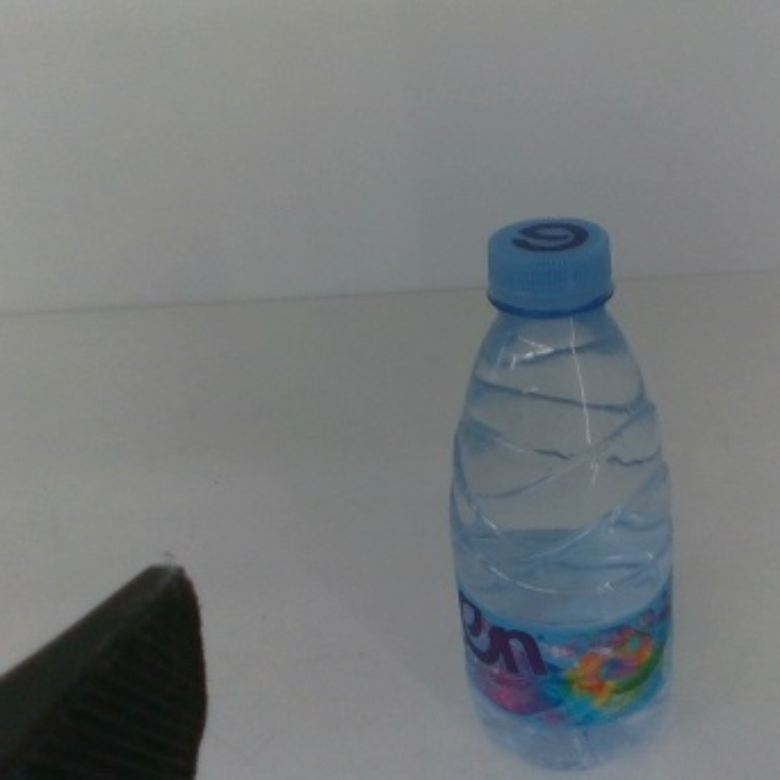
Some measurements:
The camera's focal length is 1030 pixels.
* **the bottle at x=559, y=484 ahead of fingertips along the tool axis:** 140 millimetres
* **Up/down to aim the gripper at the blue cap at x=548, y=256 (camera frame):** up
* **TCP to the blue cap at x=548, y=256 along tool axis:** 141 millimetres
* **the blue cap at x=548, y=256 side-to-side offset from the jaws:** 14 millimetres to the right
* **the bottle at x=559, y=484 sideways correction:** 18 millimetres to the right
